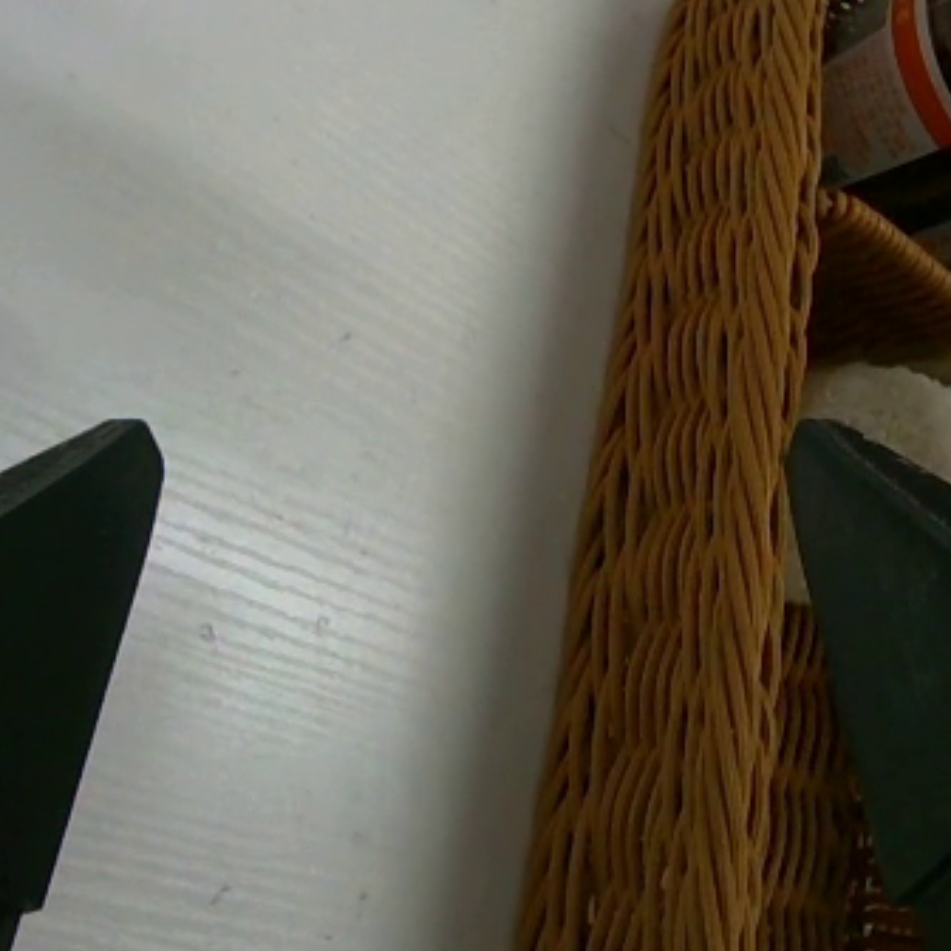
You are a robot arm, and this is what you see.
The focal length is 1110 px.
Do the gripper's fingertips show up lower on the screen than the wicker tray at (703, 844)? No
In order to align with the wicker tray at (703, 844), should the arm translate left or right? Right
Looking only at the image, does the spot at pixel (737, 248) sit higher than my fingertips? Yes
